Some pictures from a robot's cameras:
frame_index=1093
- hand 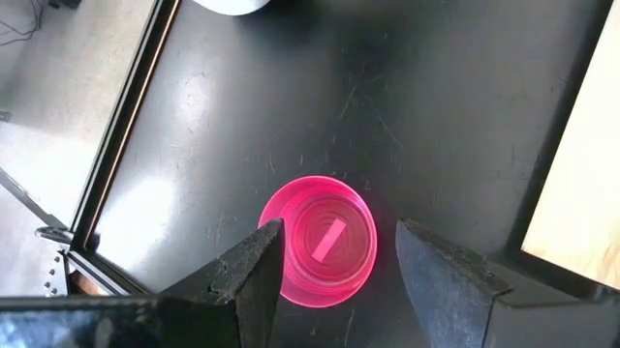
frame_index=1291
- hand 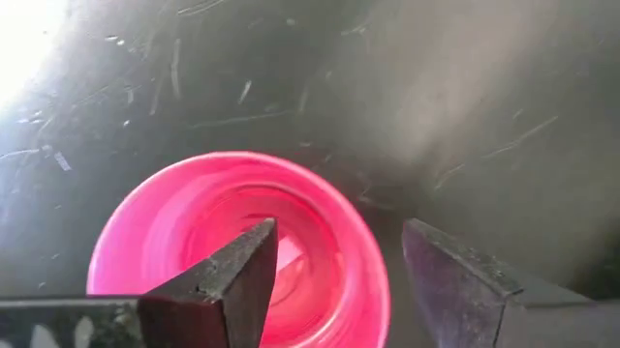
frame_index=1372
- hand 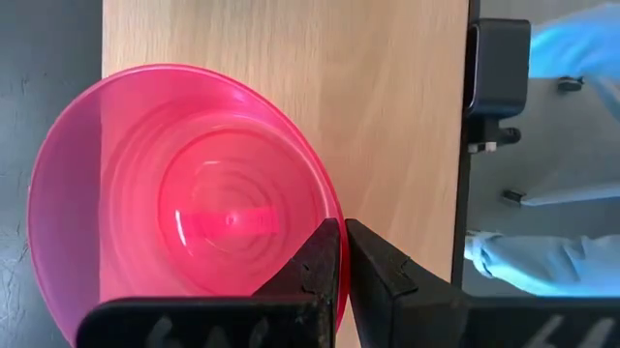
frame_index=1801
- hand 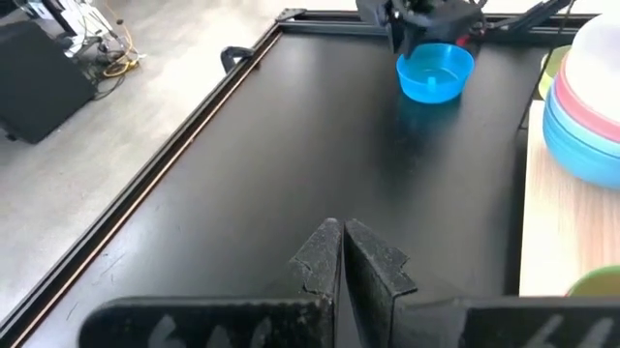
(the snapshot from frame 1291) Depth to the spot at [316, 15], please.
16 cm

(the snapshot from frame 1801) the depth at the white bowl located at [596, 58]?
26 cm

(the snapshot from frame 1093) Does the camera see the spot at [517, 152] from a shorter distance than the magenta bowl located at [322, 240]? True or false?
true

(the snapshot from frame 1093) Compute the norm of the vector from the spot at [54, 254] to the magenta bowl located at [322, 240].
45 cm

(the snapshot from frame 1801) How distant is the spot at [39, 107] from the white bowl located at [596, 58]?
328 cm

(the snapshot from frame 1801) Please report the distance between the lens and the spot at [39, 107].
245 cm

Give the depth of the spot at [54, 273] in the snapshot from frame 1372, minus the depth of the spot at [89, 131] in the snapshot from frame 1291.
-5 cm

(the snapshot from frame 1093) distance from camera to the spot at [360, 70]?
34 cm

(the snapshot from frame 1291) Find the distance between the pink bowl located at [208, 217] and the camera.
16 cm

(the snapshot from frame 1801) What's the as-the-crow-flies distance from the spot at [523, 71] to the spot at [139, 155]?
227 cm

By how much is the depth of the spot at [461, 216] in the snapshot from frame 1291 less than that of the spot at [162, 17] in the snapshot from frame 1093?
33 cm

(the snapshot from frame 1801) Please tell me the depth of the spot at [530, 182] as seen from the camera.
35 cm

